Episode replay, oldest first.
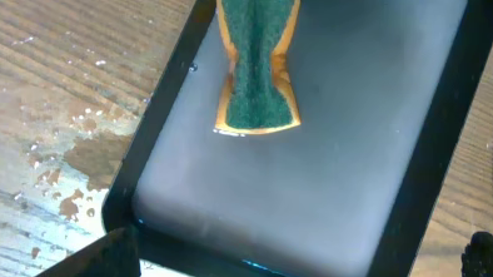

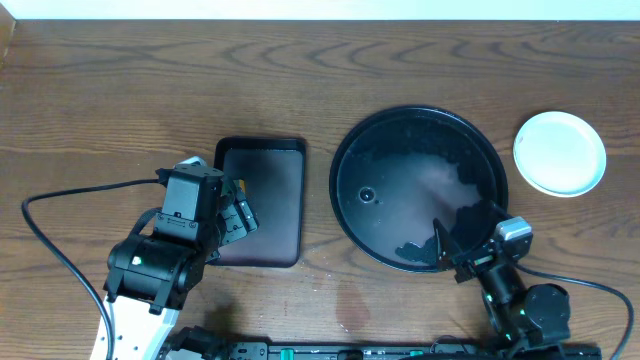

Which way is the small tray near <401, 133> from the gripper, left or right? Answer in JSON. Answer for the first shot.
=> {"result": "right"}
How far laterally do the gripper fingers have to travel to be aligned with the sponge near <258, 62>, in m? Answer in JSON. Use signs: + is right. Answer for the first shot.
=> {"right_m": -0.026}
